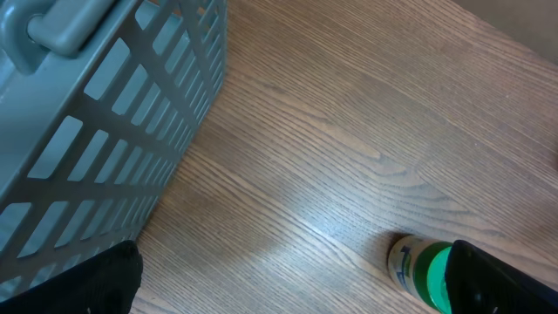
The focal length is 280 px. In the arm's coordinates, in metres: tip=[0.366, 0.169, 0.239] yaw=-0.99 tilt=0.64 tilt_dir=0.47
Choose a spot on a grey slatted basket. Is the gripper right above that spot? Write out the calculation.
Grey slatted basket: at (155, 78)
Where the gripper would land: (261, 223)
Offset right in the image ≈ -0.063 m
Offset up in the image ≈ 0.084 m
Image right, in the arm's axes = (cos(yaw), sin(yaw)) = (cos(-0.99), sin(-0.99)) = (0.549, -0.836)
Image up, in the arm's axes = (-sin(yaw), cos(yaw)) = (0.836, 0.549)
Move = offset right × image right + offset up × image up = -0.063 × (0.549, -0.836) + 0.084 × (0.836, 0.549) = (0.036, 0.099) m
Target = tip + move = (0.366, 0.169) + (0.036, 0.099) = (0.402, 0.268) m
Distance to move = √(0.036² + 0.099²) = 0.105 m
Lined up (within 0.02 m)? 0.105 ≥ 0.02, so no
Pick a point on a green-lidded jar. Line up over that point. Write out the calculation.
Green-lidded jar: at (419, 254)
Where the gripper would land: (261, 223)
Offset right in the image ≈ 0.156 m
Offset up in the image ≈ -0.026 m
Image right, in the arm's axes = (cos(yaw), sin(yaw)) = (cos(-0.99), sin(-0.99)) = (0.549, -0.836)
Image up, in the arm's axes = (-sin(yaw), cos(yaw)) = (0.836, 0.549)
Move = offset right × image right + offset up × image up = 0.156 × (0.549, -0.836) + (-0.026) × (0.836, 0.549) = (0.064, -0.145) m
Target = tip + move = (0.366, 0.169) + (0.064, -0.145) = (0.430, 0.024) m
Distance to move = √(0.064² + (-0.145)²) = 0.158 m
Lined up already (within 0.02 m)? 0.158 ≥ 0.02, so no
